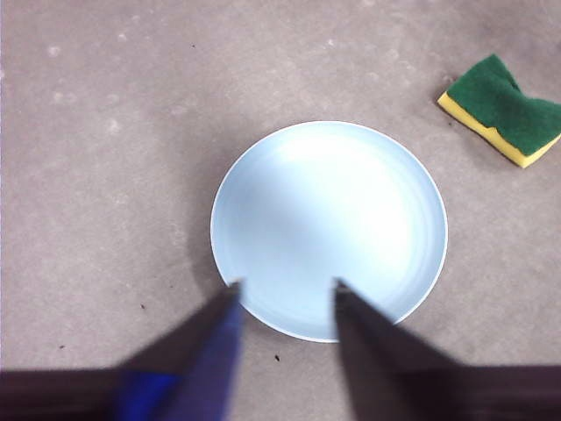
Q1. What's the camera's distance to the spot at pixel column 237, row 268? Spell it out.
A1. Thirteen inches

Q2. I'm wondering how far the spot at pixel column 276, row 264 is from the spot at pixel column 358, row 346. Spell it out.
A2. Ten inches

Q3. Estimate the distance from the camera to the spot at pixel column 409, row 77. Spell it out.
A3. Seventeen inches

